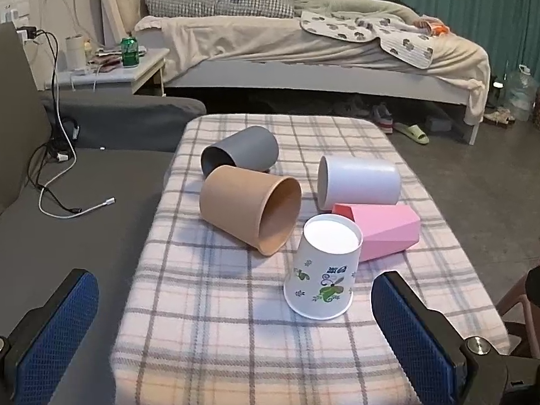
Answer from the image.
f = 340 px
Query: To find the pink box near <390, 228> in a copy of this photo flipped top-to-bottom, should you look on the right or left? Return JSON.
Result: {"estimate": "right"}
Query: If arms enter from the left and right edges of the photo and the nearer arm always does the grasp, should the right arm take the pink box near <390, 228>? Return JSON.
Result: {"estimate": "yes"}
